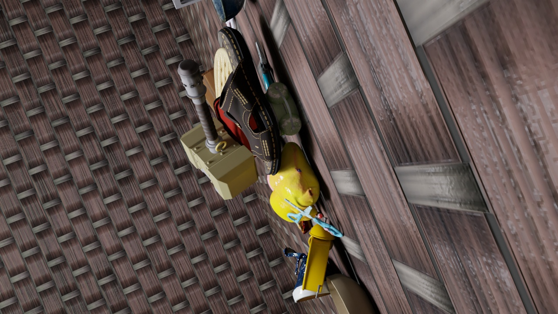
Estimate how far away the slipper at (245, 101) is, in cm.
68.8
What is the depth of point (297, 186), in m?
0.755
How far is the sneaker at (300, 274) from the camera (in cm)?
97.0
